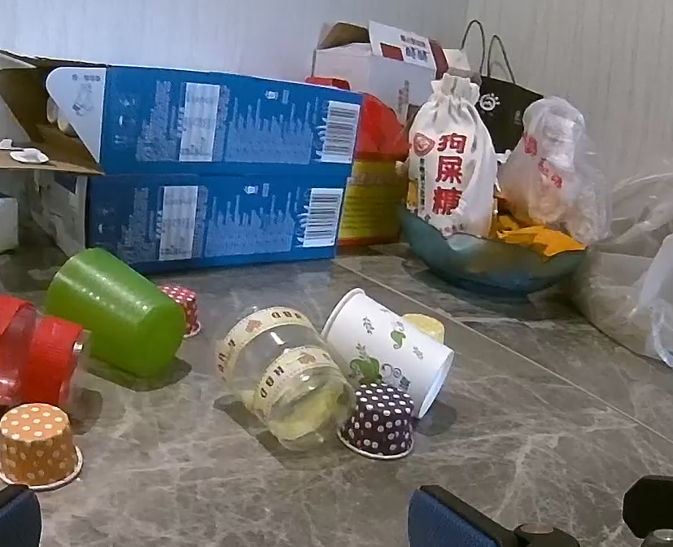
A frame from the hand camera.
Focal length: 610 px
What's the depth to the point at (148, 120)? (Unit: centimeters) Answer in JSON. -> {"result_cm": 51.2}
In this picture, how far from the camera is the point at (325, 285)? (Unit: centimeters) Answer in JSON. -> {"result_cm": 62.6}
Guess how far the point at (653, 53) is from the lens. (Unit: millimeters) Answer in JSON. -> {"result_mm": 888}
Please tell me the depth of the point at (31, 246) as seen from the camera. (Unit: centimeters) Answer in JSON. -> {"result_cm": 59.8}
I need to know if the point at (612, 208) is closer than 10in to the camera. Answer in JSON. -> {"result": false}
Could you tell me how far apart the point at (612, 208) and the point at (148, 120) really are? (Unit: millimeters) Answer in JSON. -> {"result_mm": 562}
